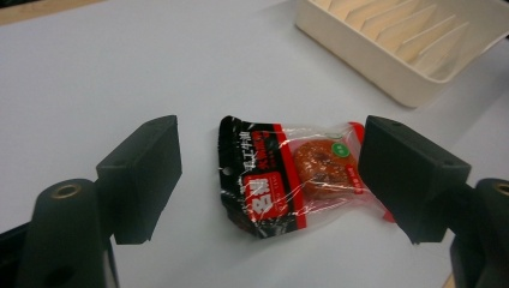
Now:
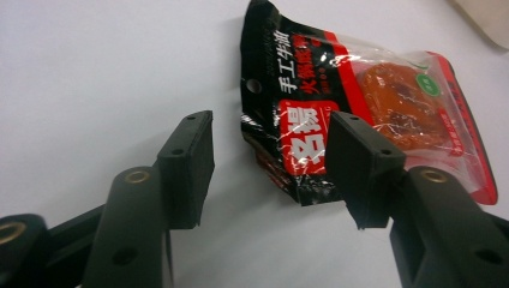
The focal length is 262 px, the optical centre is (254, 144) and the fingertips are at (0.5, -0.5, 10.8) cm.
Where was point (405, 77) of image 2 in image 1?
[324, 147]
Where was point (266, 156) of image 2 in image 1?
[237, 213]
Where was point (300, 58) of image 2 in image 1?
[257, 146]
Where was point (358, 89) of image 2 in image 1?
[292, 161]
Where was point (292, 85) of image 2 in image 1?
[252, 165]
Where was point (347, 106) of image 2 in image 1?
[285, 174]
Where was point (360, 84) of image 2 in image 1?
[294, 158]
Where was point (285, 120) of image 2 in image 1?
[248, 188]
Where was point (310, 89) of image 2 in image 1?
[263, 166]
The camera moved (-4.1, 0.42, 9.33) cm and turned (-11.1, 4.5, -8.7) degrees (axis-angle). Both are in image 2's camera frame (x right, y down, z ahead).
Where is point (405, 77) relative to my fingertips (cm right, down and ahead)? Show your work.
Match in image 1: (324, 147)
Lens distortion: small
Corrected for the turn = (324, 147) rotated by (11.1, -4.5, 8.7) degrees = (306, 105)
Disparity in x = 306 - 405 = -99 px
Pixels from centre = 306 - 254 = 52 px
Depth = (focal length * move right - pixels from centre * move ahead) / disparity = (262 * (-4.1) - 52 * 9.33) / (-99) = (-1074.2 - 485.16) / (-99) = -1559.36 / (-99) = 15.8 cm
Right of the camera = (x - centre x) * depth / focal length = (405 - 254) * 15.8 / 262 = 9.1 cm
Down from the camera = (y - centre y) * depth / focal length = (77 - 144) * 15.8 / 262 = -4.0 cm
From the fingertips = (right, down, depth) - fingertips = (9.1, -4.0, 15.8) - (0.5, -0.5, 10.8) = (8.6, -3.5, 5.0) cm
Between the fingers? no
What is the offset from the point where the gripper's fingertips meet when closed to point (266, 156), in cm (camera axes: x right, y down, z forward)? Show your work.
Match in image 1: (237, 213)
Lens distortion: small
Corrected for the turn = (237, 213) rotated by (11.1, -4.5, 8.7) degrees = (211, 156)
Disparity in x = 211 - 266 = -55 px
Pixels from centre = 211 - 254 = -43 px
Depth = (focal length * move right - pixels from centre * move ahead) / disparity = (262 * (-4.1) - (-43) * 9.33) / (-55) = (-1074.2 - (-401.19)) / (-55) = -673.01 / (-55) = 12.2 cm
Right of the camera = (x - centre x) * depth / focal length = (266 - 254) * 12.2 / 262 = 0.6 cm
Down from the camera = (y - centre y) * depth / focal length = (156 - 144) * 12.2 / 262 = 0.6 cm
From the fingertips = (right, down, depth) - fingertips = (0.6, 0.6, 12.2) - (0.5, -0.5, 10.8) = (0.1, 1.1, 1.4) cm
Between the fingers? maybe
